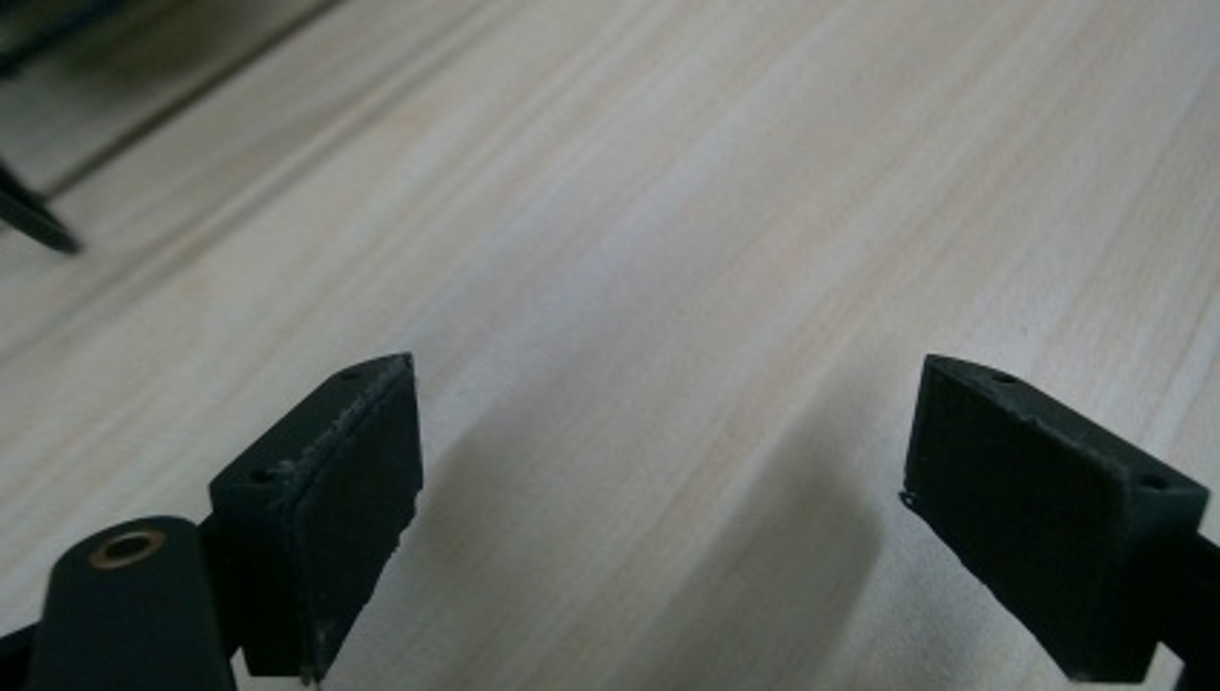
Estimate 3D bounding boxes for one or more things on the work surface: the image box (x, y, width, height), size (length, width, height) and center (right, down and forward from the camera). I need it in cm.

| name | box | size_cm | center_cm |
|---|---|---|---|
| black plastic object | [207, 354, 216, 325] | [4.3, 1.4, 4.3] | [-3.8, 2.2, 9.0] |

